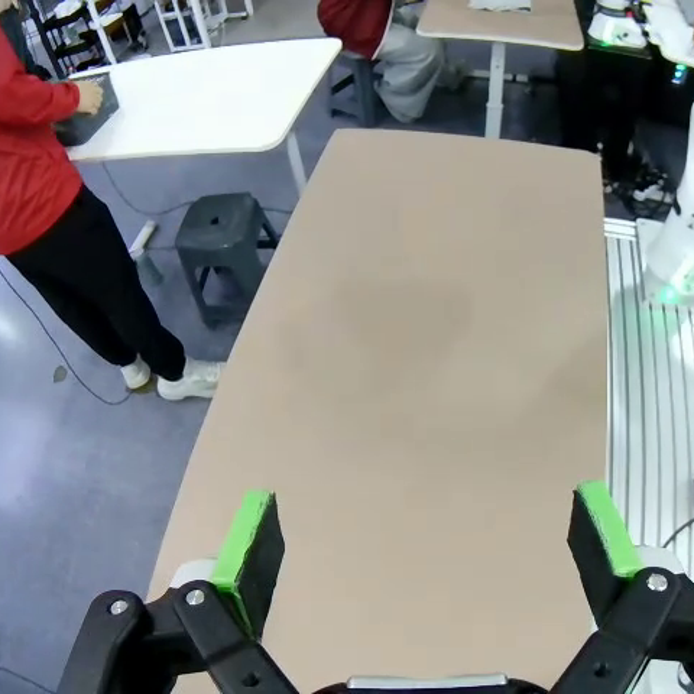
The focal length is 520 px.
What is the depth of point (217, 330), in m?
1.928
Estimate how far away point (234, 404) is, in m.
0.772
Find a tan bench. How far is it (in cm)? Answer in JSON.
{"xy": [441, 333], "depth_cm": 82.7}
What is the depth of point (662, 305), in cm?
101.5
